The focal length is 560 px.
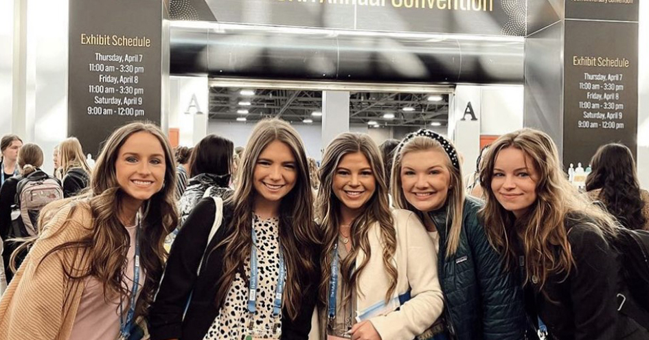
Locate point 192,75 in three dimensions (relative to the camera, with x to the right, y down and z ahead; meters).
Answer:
(-1.43, -1.02, 6.02)

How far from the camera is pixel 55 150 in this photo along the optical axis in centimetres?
438

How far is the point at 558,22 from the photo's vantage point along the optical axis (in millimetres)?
5624

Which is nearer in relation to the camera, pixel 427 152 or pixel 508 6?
pixel 427 152

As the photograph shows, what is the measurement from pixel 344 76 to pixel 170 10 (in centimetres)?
204

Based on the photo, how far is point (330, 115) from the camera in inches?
384

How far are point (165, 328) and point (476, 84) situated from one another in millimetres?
5433

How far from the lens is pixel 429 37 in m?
6.48

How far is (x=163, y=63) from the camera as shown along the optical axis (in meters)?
5.16

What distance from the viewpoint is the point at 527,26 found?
622cm

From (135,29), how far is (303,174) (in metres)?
3.69

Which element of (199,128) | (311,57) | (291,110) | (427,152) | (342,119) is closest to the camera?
(427,152)

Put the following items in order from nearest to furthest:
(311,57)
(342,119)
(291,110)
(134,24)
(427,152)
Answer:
1. (427,152)
2. (134,24)
3. (311,57)
4. (342,119)
5. (291,110)

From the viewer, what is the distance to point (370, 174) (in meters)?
1.92

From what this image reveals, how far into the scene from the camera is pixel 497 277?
179cm

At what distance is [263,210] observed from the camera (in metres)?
1.91

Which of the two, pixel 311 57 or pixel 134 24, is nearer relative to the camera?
pixel 134 24

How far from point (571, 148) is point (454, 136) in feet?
11.6

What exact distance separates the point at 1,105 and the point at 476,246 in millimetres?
6709

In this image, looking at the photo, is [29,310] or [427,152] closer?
[29,310]

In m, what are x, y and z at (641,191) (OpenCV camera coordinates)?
(1.62, 0.11, 2.87)

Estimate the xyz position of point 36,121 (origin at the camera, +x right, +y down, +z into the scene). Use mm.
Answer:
(-3071, -512, 5878)

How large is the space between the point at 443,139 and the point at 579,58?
431cm
